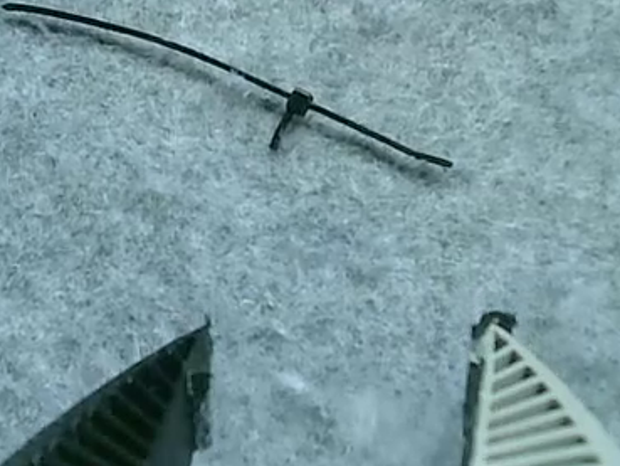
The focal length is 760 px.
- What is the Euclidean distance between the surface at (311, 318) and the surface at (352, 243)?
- Measured in 3D, the distance from the surface at (311, 318) to the surface at (352, 243) is 1.8 centimetres.
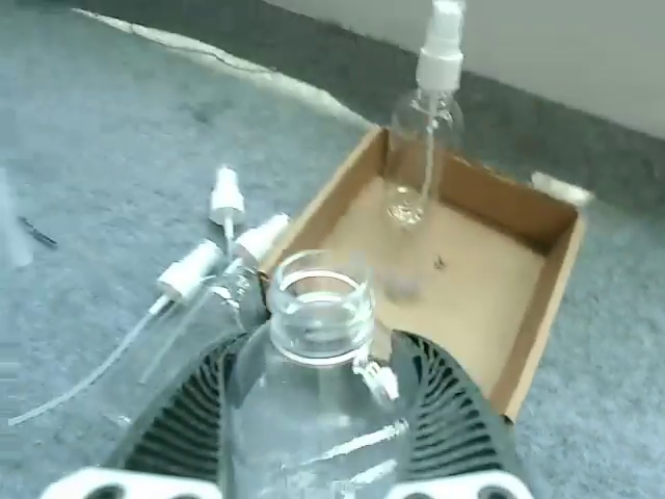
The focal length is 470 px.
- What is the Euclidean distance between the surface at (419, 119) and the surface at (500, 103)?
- Measured in 3D, the distance from the surface at (419, 119) to the surface at (500, 103) is 19.0 centimetres.
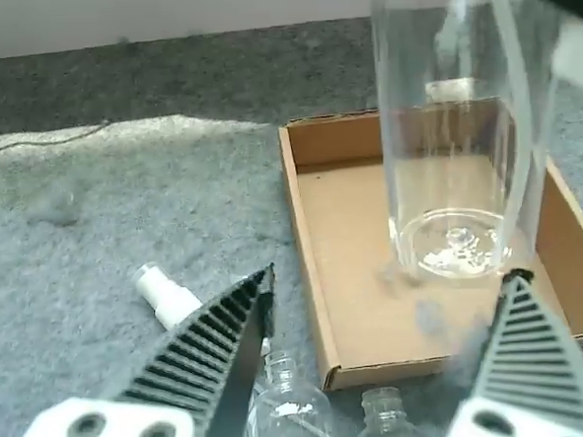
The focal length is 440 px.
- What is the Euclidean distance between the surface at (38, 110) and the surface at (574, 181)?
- Measured in 3D, the distance from the surface at (38, 110) to the surface at (574, 181) is 39.1 centimetres.
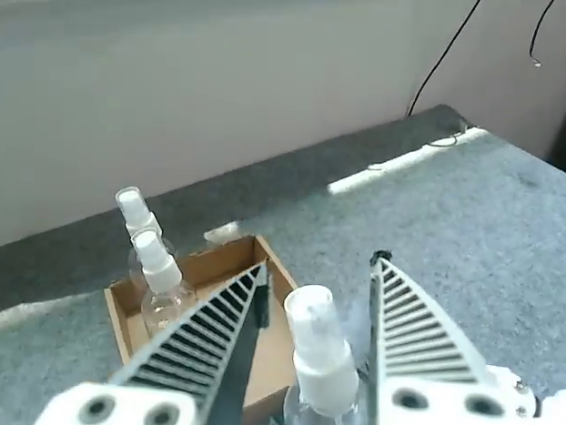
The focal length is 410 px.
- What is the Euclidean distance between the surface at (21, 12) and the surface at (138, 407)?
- Measured in 3D, the distance from the surface at (21, 12) to the surface at (138, 407) is 39.1 centimetres.
